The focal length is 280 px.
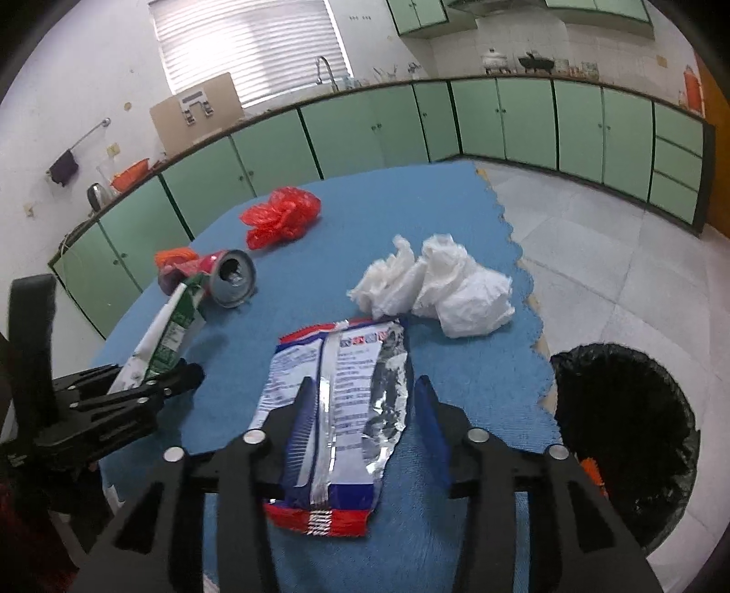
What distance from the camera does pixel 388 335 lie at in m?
0.156

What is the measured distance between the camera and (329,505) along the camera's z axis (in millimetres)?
97

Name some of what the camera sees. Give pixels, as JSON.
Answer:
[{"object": "black bag", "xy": [625, 438]}]

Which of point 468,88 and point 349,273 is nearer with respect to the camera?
point 349,273

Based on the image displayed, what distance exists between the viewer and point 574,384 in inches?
12.83

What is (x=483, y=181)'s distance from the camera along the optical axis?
11.97 inches

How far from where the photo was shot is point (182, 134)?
3.713 ft

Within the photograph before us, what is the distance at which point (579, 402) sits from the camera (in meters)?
0.343

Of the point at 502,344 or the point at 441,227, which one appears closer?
the point at 502,344

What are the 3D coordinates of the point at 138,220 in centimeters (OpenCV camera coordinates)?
(-121.1, -48.5, 106.5)

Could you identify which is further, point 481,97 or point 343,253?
point 481,97

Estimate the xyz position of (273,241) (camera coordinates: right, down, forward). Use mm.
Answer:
(-115, -85, 324)

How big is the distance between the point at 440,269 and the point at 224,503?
146mm

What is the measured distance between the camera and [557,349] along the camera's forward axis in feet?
2.129

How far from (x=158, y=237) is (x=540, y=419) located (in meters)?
1.687

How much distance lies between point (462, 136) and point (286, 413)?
2.580m

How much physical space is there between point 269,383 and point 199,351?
107mm

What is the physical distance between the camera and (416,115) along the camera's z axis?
5.553 feet
